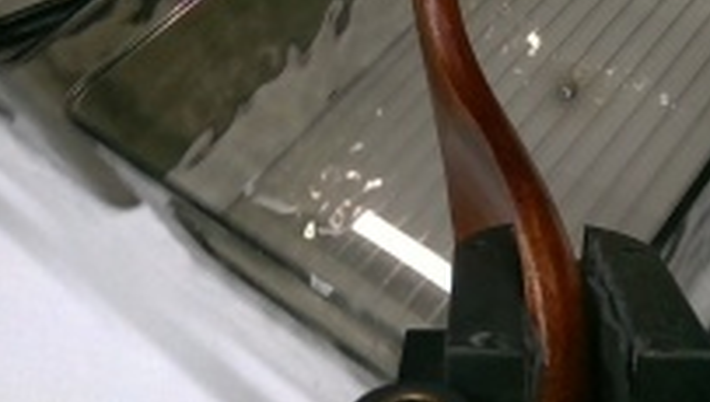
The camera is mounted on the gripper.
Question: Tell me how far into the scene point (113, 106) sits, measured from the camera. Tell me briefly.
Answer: About 226 mm.

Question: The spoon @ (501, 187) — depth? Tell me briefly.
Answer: Close to 98 mm.

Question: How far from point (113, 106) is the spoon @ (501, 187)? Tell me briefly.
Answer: ~156 mm

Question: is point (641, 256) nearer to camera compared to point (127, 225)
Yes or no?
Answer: Yes

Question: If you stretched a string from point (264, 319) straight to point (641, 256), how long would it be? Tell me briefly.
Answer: ~177 mm

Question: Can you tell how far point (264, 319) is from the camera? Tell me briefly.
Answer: Estimated at 250 mm.

